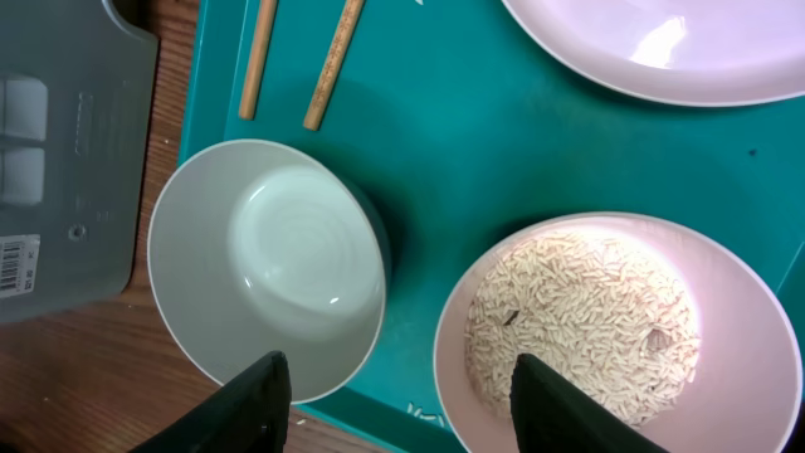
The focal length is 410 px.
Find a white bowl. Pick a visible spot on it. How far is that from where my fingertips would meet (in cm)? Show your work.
Where the fingertips would meet: at (398, 374), depth ≈ 9.5 cm
White bowl: at (267, 264), depth ≈ 22.6 cm
Forward = object depth - fingertip depth = 22.6 - 9.5 = 13.1 cm
Right of the fingertips ≈ -7.3 cm
Down from the fingertips ≈ -1.3 cm
Straight-line distance = √(forward² + right² + down²) = √(13.1² + (-7.3)² + (-1.3)²) = 15.1 cm
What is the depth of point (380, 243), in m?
0.169
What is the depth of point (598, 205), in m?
0.183
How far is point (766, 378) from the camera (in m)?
0.141
